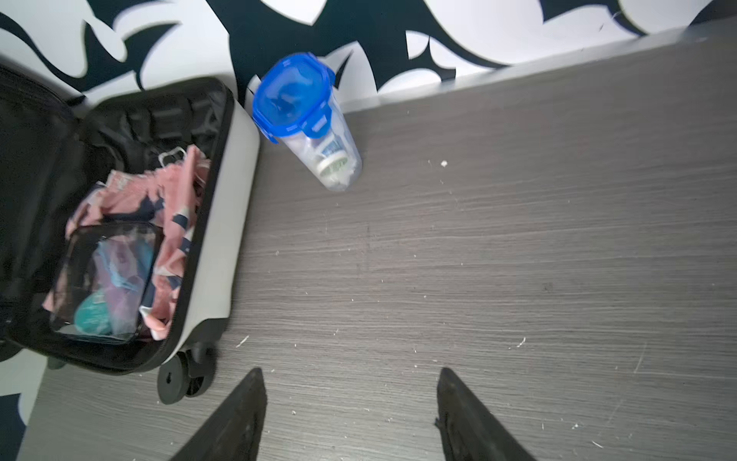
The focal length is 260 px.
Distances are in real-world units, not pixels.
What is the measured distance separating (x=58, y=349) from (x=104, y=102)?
0.362 meters

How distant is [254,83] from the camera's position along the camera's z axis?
0.413 meters

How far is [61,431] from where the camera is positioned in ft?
1.366

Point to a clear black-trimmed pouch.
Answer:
(104,279)

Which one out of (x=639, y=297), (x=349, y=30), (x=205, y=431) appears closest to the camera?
(x=205, y=431)

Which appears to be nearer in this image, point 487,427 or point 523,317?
point 487,427

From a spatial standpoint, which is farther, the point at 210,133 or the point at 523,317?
the point at 210,133

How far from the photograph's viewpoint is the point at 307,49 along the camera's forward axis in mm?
357

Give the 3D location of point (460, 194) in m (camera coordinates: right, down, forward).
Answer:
(0.133, -0.042, 0.323)

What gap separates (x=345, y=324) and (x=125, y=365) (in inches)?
9.59

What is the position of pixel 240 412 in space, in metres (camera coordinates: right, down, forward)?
(-0.030, 0.045, 0.069)

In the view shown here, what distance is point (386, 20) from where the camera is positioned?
1.044ft

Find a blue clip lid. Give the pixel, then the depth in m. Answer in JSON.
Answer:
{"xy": [304, 116], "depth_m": 0.234}

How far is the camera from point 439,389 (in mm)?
94

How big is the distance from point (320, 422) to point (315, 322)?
10.4 cm

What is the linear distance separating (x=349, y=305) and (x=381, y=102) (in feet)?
0.956

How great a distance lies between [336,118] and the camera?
0.866 ft

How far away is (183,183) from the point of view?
0.328 meters

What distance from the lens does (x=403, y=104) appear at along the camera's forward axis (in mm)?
386
